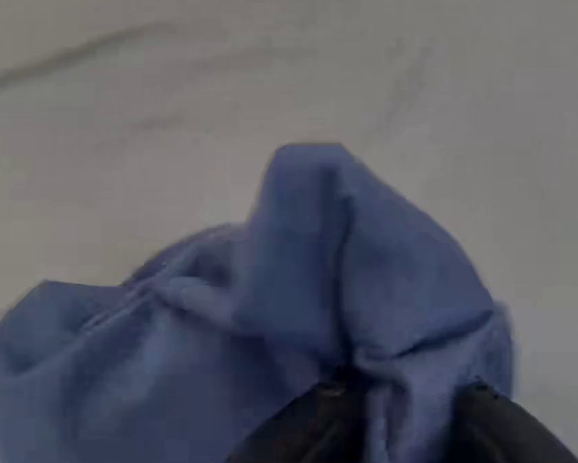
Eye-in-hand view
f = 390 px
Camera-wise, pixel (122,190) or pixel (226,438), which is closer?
Pixel (226,438).

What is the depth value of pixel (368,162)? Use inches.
Roughly 8.5 in.

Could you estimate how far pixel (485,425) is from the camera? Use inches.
Roughly 2.8 in.

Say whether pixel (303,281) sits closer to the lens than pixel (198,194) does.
Yes.

